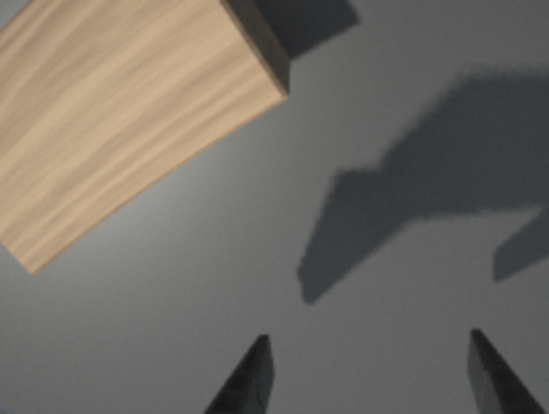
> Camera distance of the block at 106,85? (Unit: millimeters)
112 millimeters
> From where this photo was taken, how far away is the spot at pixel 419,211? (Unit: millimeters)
174 millimeters
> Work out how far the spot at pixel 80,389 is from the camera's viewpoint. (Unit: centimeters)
22 centimeters
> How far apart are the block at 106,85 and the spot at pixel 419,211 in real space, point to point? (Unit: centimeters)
11 centimeters
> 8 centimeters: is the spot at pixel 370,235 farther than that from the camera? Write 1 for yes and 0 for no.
1
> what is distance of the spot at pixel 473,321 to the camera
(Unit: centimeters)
20 centimeters
